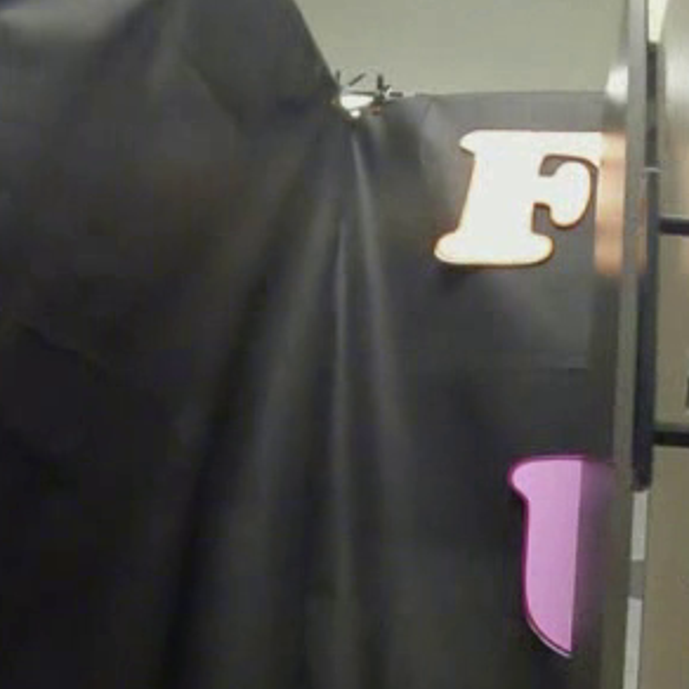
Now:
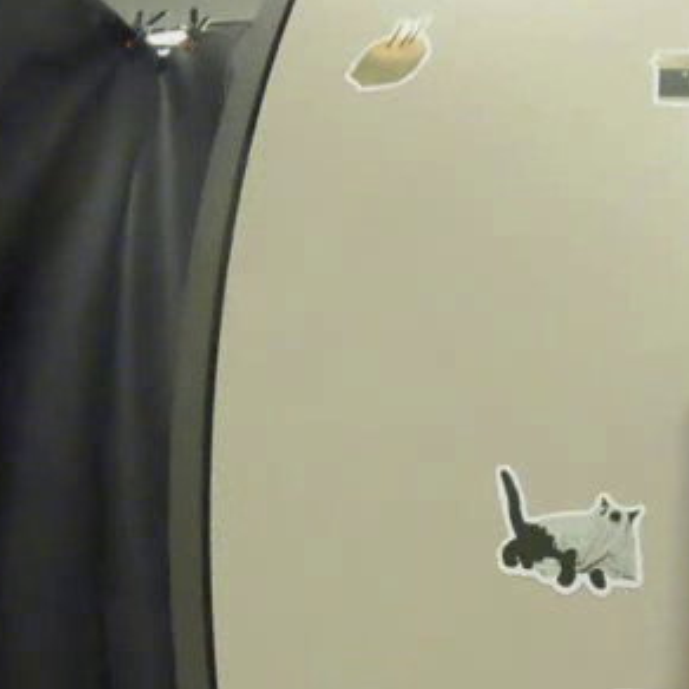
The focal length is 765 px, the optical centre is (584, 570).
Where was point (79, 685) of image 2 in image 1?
[279, 669]
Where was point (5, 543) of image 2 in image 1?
[235, 526]
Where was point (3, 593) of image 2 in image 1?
[229, 570]
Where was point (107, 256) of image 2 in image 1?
[322, 287]
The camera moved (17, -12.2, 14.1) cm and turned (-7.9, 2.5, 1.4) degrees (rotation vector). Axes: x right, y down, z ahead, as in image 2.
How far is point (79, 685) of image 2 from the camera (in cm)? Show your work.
In image 1: (279, 669)
Lens distortion: too large to triangulate
Estimated depth ≈ 72.1 cm
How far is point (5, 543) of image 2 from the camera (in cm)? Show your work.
In image 1: (235, 526)
Lens distortion: too large to triangulate
Estimated depth ≈ 62.1 cm
